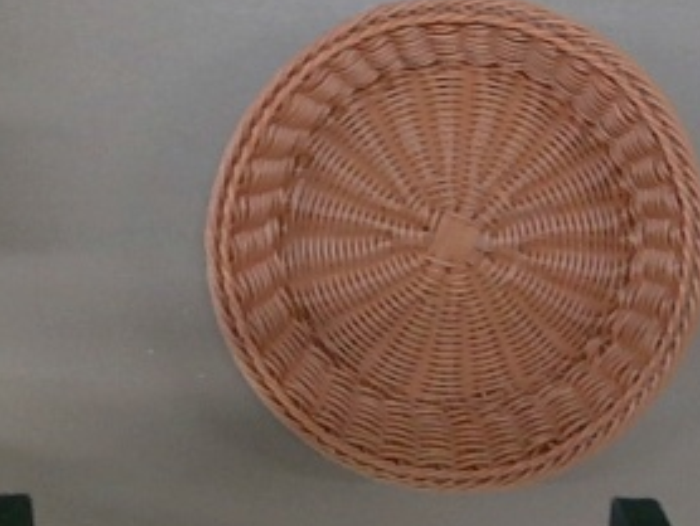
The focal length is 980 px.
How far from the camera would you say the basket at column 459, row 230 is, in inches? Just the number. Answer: 24.0
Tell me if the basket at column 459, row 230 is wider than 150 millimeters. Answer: Yes
